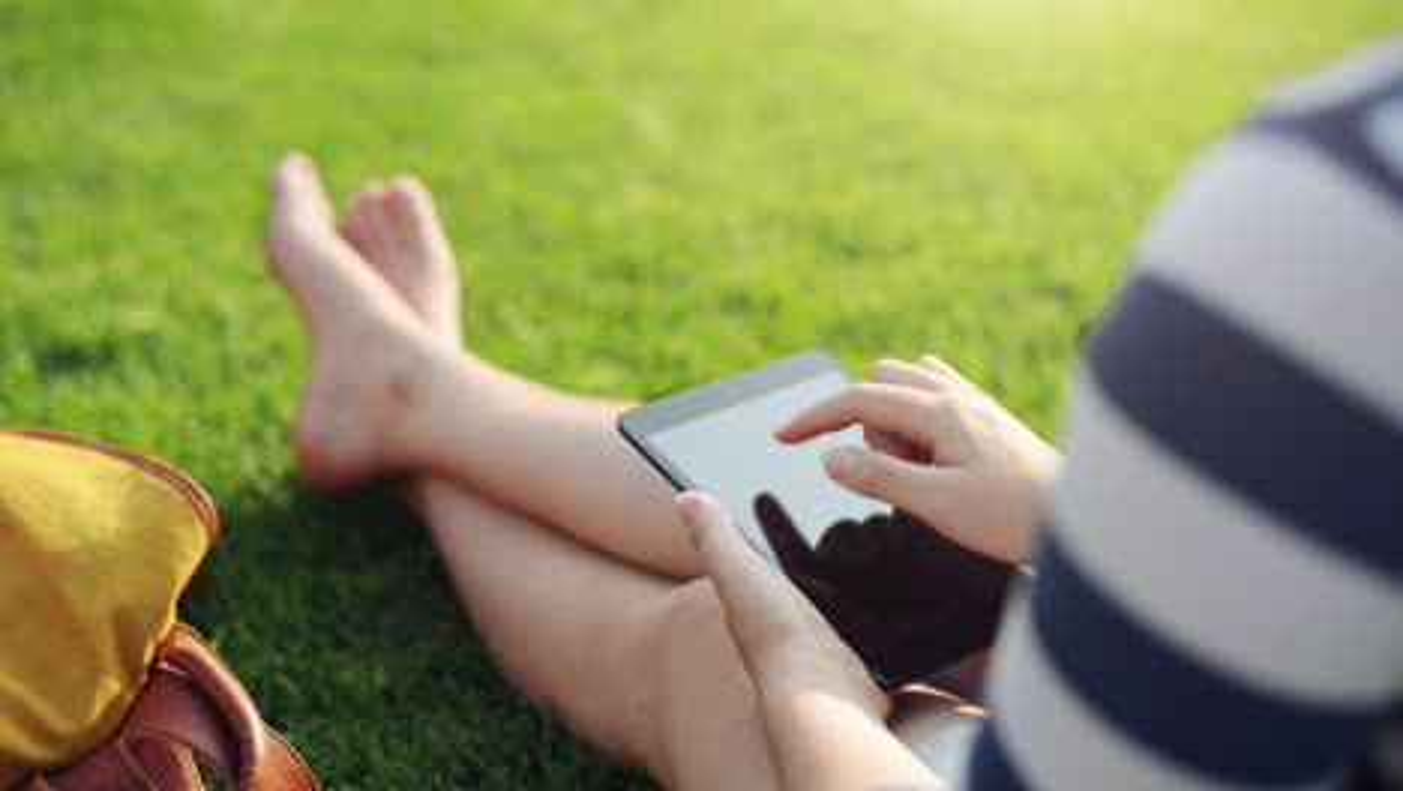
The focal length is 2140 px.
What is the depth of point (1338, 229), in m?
0.57
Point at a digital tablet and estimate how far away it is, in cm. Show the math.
Position in the image: (825, 519)
Endpoints: (679, 394), (975, 651)
Apparent span = sqrt((975 - 679)^2 + (651 - 394)^2) = 392 px
Real span ≈ 17.0 cm
Depth = focal length * real span / apparent span = 2140 * 17.0 / 392 = 92.8 cm
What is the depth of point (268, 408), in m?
1.24
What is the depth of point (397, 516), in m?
1.15
